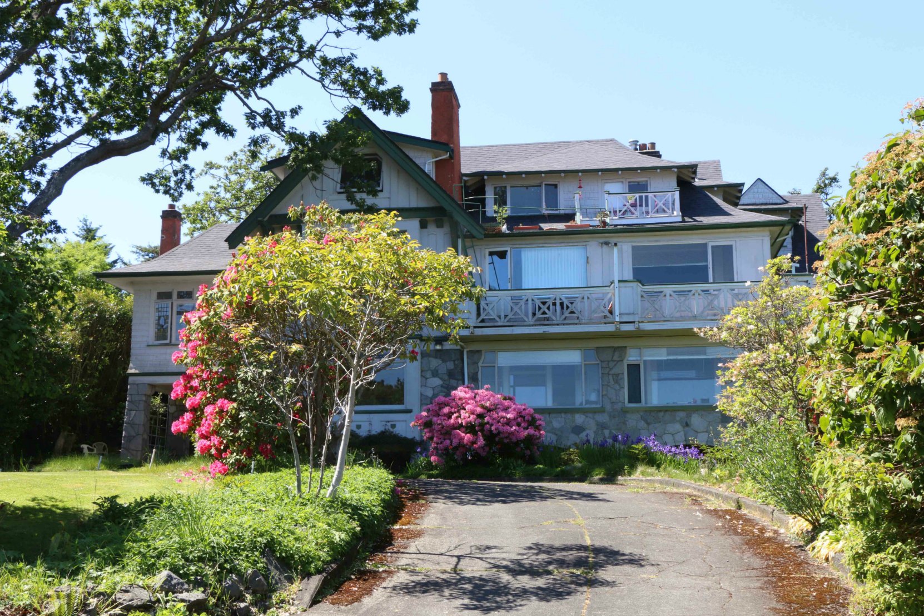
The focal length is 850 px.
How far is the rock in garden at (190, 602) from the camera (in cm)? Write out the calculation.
Endpoints: (171, 597), (207, 597)
True size ~ 28.4 cm
Size in pixels = 207 - 171 = 36 px
Distance = focal length * true size / size in pixels = 850 * 28.4 / 36 = 670.6 cm
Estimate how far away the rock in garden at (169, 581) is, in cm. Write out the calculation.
Endpoints: (154, 582), (190, 588)
True size ~ 29.0 cm
Size in pixels = sqrt((190 - 154)**2 + (588 - 582)**2) = 36 px
Distance = focal length * true size / size in pixels = 850 * 29.0 / 36 = 684.7 cm
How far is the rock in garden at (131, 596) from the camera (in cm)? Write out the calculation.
Endpoints: (113, 600), (151, 594)
True size ~ 28.4 cm
Size in pixels = sqrt((151 - 113)**2 + (600 - 594)**2) = 38 px
Distance = focal length * true size / size in pixels = 850 * 28.4 / 38 = 635.3 cm
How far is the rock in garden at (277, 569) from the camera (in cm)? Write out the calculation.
Endpoints: (263, 551), (291, 583)
True size ~ 39.4 cm
Size in pixels = sqrt((291 - 263)**2 + (583 - 551)**2) = 43 px
Distance = focal length * true size / size in pixels = 850 * 39.4 / 43 = 778.8 cm
